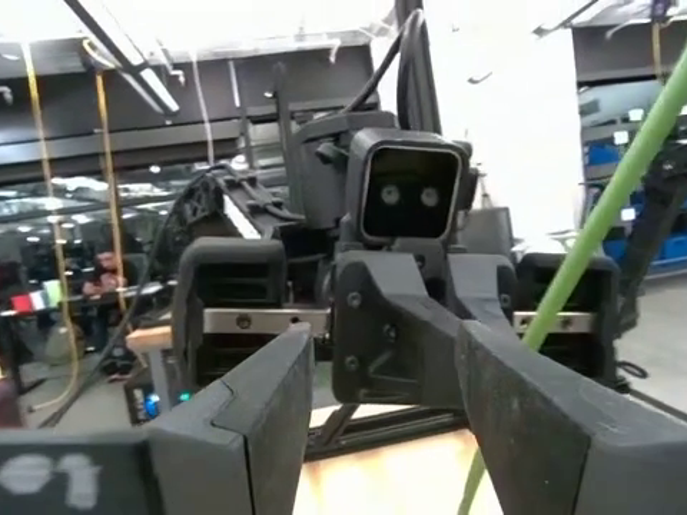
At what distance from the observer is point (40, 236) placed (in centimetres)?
415.4

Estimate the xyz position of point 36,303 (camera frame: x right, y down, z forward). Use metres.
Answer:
(-2.412, 0.367, 3.620)

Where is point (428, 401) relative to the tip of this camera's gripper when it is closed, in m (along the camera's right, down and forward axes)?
(0.016, 0.026, 0.037)

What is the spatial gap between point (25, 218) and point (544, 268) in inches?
196.37

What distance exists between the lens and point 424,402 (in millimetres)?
149

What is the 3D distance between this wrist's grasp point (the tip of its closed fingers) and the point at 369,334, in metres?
0.062

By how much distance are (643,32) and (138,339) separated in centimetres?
546.3

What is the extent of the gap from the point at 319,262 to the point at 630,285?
1.936 ft

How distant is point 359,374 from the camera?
0.564 feet

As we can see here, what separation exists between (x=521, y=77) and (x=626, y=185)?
14.812 feet

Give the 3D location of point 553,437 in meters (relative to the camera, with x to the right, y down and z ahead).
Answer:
(0.030, 0.026, 0.066)

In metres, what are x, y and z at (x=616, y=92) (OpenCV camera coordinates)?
(2.741, -1.661, 4.616)

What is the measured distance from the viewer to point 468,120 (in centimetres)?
411.3

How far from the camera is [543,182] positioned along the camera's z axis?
4063mm

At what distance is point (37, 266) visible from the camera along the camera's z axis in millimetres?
4130

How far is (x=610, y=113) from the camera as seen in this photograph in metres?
4.571

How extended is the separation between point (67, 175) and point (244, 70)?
196.2 cm

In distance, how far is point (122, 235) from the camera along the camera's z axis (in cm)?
422.5

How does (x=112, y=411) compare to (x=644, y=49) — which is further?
(x=644, y=49)

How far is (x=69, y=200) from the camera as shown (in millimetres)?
4213

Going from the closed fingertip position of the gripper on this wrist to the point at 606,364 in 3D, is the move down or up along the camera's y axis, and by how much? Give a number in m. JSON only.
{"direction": "down", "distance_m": 0.028}

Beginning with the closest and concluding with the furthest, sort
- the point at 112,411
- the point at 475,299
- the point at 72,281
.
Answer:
the point at 475,299 → the point at 112,411 → the point at 72,281

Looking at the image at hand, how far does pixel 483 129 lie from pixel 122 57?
2.877 metres

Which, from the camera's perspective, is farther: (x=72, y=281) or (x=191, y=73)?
(x=191, y=73)

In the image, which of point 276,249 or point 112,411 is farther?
point 112,411

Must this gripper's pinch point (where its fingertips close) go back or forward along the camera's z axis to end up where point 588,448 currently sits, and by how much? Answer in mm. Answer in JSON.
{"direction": "back", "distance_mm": 52}

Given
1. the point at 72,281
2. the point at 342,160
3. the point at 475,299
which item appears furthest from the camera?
the point at 72,281
